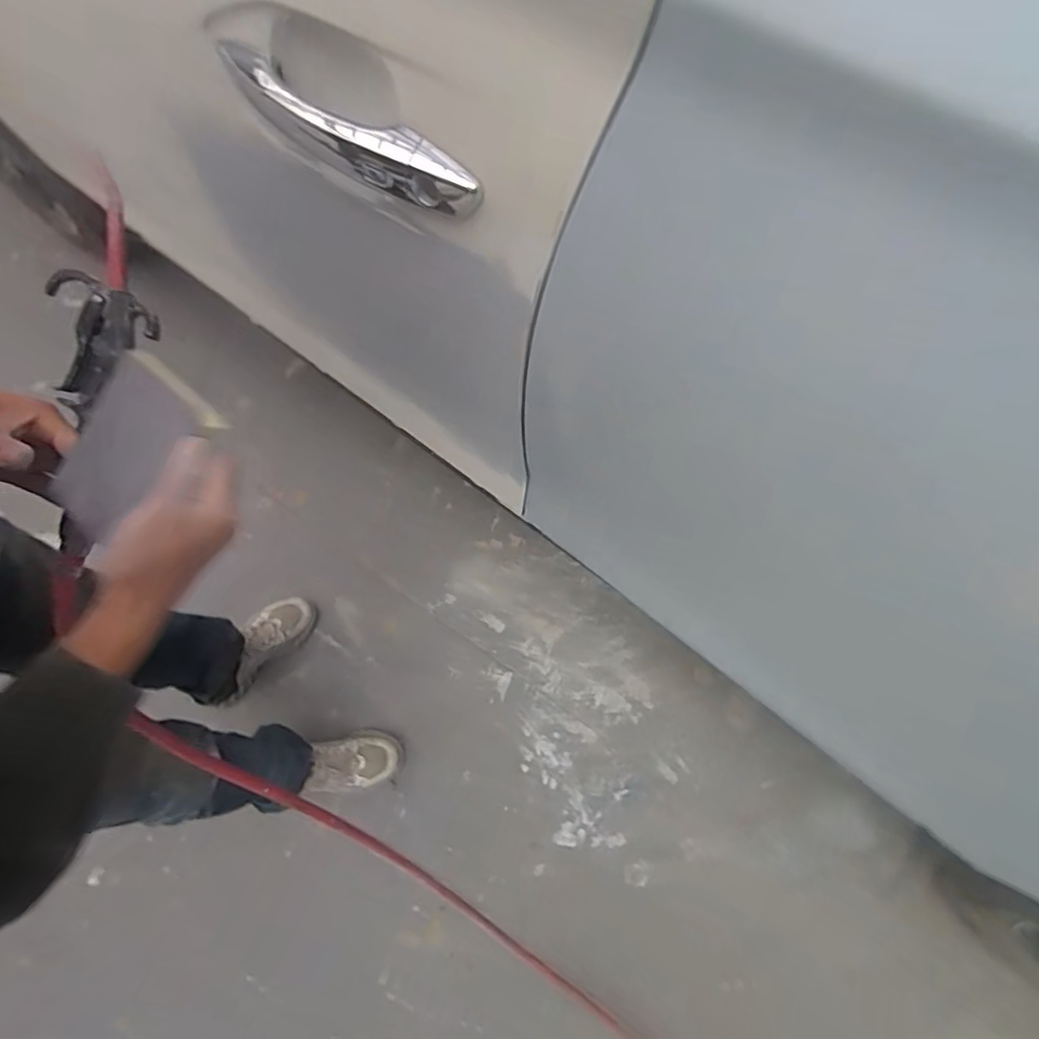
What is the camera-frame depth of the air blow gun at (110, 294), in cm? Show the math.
Opposite edges: (107, 174), (77, 428)
True span across the line of sight ≈ 19.0 cm
Span in the image = sqrt((107 - 77)^2 + (428 - 174)^2) = 256 px
Focal length ≈ 580 px
Depth = focal length * true span / span in the image = 580 * 19.0 / 256 = 43.0 cm
